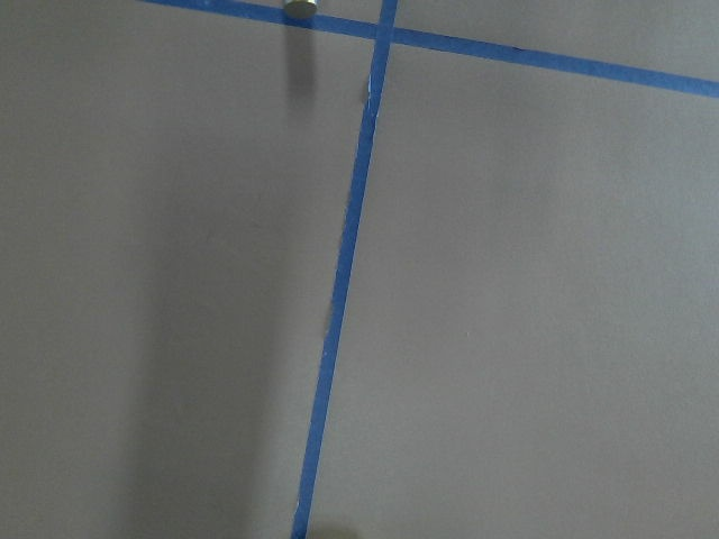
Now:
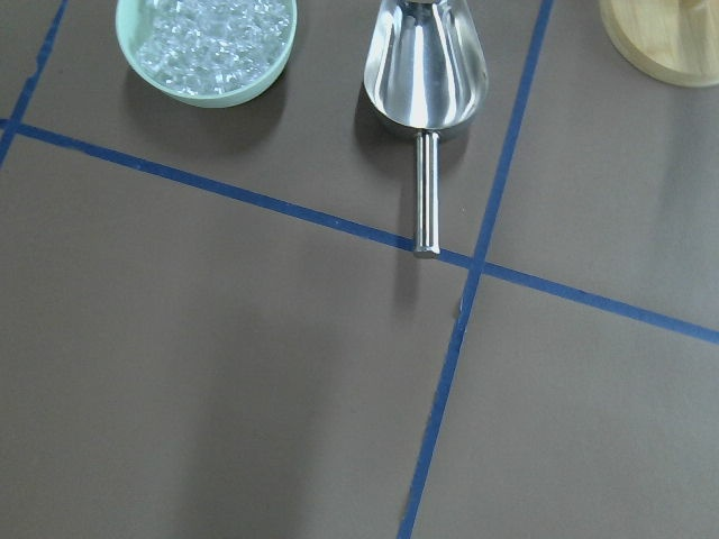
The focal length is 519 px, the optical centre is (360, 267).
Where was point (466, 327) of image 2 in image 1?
[378, 111]
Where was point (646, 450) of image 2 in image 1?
[601, 228]
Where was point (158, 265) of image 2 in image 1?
[5, 86]
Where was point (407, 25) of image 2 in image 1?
out of view
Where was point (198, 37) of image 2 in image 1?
out of view
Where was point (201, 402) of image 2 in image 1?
[84, 237]
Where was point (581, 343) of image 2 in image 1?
[518, 112]
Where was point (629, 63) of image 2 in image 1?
out of view
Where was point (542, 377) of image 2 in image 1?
[473, 159]
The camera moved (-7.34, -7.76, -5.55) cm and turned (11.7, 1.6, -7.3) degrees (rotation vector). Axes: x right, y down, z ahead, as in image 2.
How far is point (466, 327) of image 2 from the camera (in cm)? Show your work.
In image 1: (378, 111)
Lens distortion: small
Corrected for the turn = (378, 111) rotated by (-11.7, -1.6, 7.3) degrees = (375, 224)
Disparity in y = 224 - 327 = -103 px
Pixels from centre = 224 - 267 = -43 px
Depth = (focal length × move down - pixels from centre × move ahead) / disparity = (519 × (-7.76) - (-43) × (-5.55)) / (-103) = (-4027.44 - 238.65) / (-103) = -4266.09 / (-103) = 41.4 cm
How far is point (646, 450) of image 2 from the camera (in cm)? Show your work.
In image 1: (601, 228)
Lens distortion: small
Corrected for the turn = (601, 228) rotated by (-11.7, -1.6, 7.3) degrees = (582, 364)
Disparity in y = 364 - 450 = -86 px
Pixels from centre = 364 - 267 = 97 px
Depth = (focal length × move down - pixels from centre × move ahead) / disparity = (519 × (-7.76) - 97 × (-5.55)) / (-86) = (-4027.44 - (-538.35)) / (-86) = -3489.09 / (-86) = 40.6 cm
